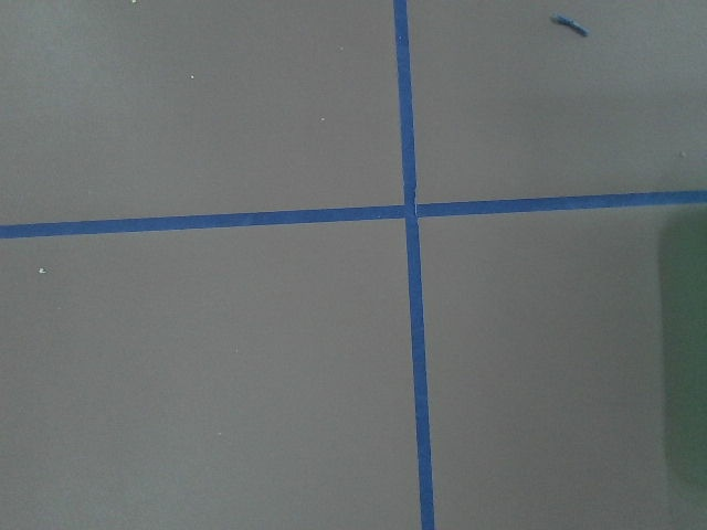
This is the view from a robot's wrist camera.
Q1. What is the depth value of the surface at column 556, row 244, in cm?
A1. Approx. 39.0cm

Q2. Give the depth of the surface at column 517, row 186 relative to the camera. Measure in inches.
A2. Approx. 15.4in

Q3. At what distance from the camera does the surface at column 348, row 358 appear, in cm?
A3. Approx. 39.2cm

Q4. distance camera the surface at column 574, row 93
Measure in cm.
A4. Approx. 39.2cm

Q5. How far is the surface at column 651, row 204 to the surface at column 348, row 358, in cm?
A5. Approx. 25.8cm

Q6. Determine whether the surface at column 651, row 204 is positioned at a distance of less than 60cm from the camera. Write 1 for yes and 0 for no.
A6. 1

